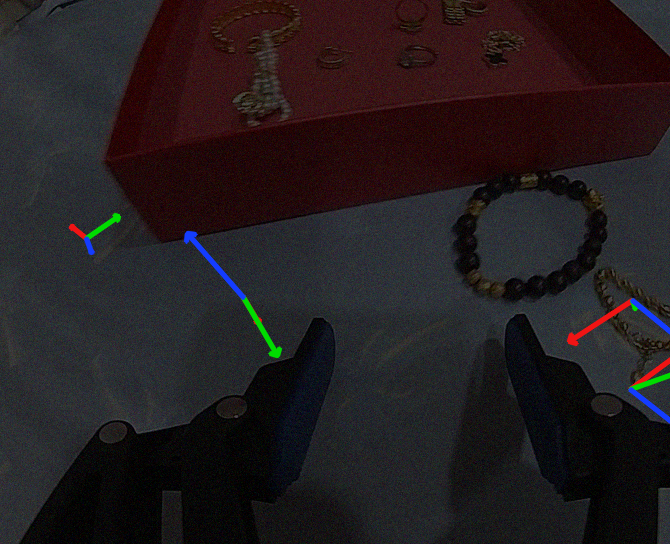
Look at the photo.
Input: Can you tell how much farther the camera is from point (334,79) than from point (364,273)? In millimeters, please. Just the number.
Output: 58
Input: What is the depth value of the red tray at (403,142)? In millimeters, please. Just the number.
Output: 136
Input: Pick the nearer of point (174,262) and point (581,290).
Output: point (581,290)
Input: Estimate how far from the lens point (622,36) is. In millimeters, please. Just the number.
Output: 156
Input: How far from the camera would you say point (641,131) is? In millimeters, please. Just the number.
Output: 148
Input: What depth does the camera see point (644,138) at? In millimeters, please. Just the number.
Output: 152
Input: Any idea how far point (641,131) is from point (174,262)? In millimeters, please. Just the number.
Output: 210
